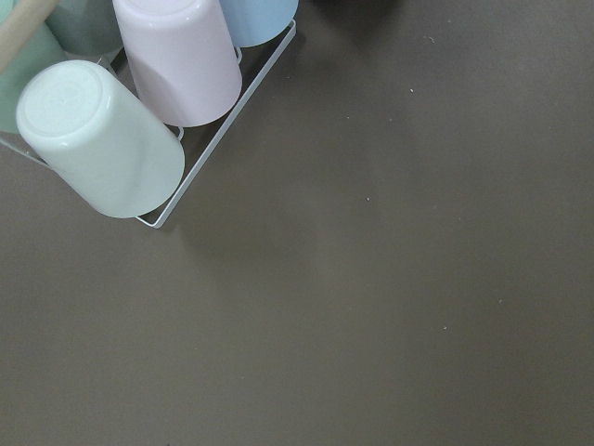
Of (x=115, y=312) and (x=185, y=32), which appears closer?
(x=185, y=32)

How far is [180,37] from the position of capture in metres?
0.25

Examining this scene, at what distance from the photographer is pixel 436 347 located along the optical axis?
368mm

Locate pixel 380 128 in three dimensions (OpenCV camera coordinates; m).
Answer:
(0.077, -0.089, 0.397)

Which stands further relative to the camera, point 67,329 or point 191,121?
point 67,329

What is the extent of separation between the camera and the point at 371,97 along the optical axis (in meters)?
0.40

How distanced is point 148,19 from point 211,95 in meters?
0.06

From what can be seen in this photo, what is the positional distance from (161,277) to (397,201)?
0.720 ft

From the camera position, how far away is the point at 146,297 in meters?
0.37

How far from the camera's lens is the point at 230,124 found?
397mm

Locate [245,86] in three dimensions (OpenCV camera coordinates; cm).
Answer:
(-4.8, -12.8, 40.0)

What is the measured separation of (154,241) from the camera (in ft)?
1.25

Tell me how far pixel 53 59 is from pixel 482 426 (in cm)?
42.4

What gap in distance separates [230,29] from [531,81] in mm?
284

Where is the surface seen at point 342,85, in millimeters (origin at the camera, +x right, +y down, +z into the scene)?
(42, -130, 403)

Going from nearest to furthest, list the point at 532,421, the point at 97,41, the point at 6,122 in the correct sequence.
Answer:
the point at 6,122 → the point at 97,41 → the point at 532,421

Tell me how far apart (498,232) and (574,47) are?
197mm

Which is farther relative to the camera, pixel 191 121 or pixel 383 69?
pixel 383 69

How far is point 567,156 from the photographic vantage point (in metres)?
0.39

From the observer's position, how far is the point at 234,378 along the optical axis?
1.196 ft

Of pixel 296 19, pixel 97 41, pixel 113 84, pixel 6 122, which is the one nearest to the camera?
pixel 113 84

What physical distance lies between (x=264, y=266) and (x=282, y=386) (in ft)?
0.33

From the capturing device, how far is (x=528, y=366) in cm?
36.4
